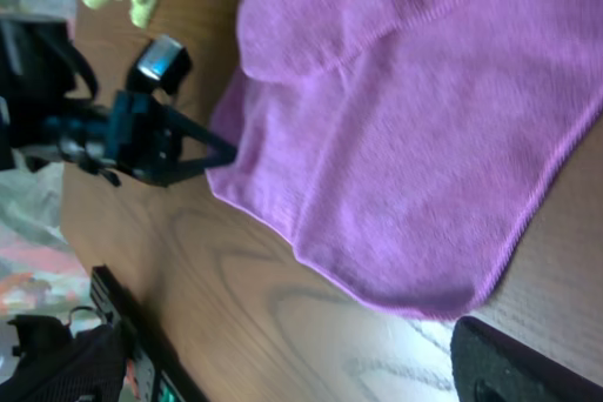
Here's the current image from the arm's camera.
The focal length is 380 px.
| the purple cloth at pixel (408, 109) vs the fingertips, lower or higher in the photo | higher |
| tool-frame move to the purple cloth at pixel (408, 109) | 0.081 metres to the right, 0.029 metres up, 0.174 metres forward |
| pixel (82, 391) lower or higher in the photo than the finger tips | lower |
